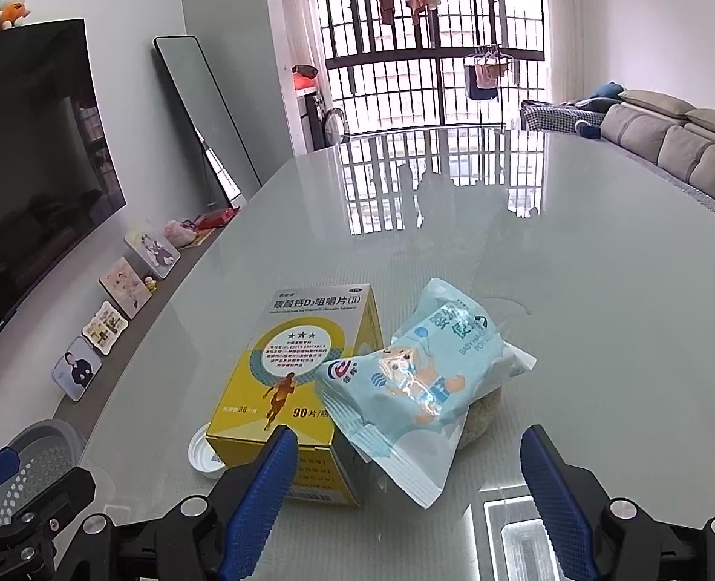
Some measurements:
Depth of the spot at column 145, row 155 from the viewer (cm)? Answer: Depth: 147.1 cm.
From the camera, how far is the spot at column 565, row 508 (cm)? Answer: It's roughly 6.6 cm from the lens.
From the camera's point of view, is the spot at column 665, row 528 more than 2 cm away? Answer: Yes.
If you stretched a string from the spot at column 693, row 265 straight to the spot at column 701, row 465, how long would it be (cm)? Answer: Somewhere around 28.6 cm.
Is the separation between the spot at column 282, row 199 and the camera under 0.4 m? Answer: No.
